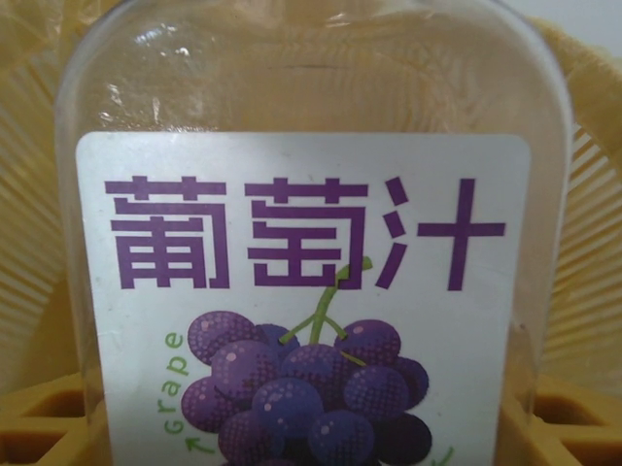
<question>Estimate the distance between the camera and the spot at (86, 425). A rough figure will do. Tell me briefly.</question>
<answer>Estimated at 6 centimetres.</answer>
<question>What depth does the camera see the spot at (214, 68) at? A rough figure will do. Tell me briefly.</question>
<answer>Roughly 5 centimetres from the viewpoint.</answer>
<question>How far into the scene is the spot at (387, 108), counting from the camera? A rough figure will do. Tell me briefly.</question>
<answer>About 6 centimetres.</answer>
<question>At what distance from the camera does the spot at (413, 335) appear? A rough figure will do. Tell me briefly.</question>
<answer>Somewhere near 5 centimetres.</answer>
<question>How far back from the lens is the spot at (424, 349)? A rough figure will do. Tell me briefly.</question>
<answer>5 centimetres.</answer>
